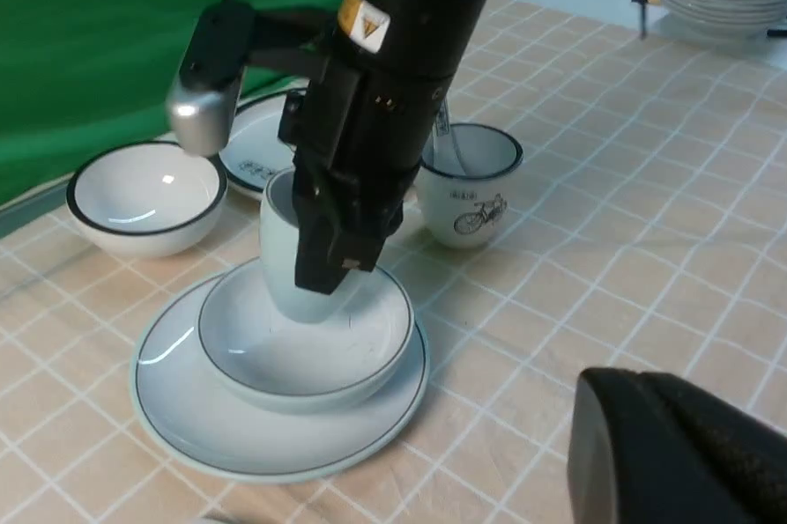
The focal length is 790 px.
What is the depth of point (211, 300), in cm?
48.7
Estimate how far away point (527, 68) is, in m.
0.834
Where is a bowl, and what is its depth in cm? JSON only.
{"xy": [146, 190], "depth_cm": 61.3}
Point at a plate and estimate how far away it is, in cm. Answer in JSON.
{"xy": [252, 446], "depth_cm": 44.8}
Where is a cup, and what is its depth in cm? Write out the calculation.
Location: (464, 196)
Edges: (444, 245), (482, 125)
Span in pixels = sqrt((482 - 444)^2 + (245 - 125)^2) = 126 px
Real span: about 9.4 cm
Depth = focal length * real span / span in pixels = 790 * 9.4 / 126 = 58.9 cm
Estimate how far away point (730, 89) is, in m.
0.778
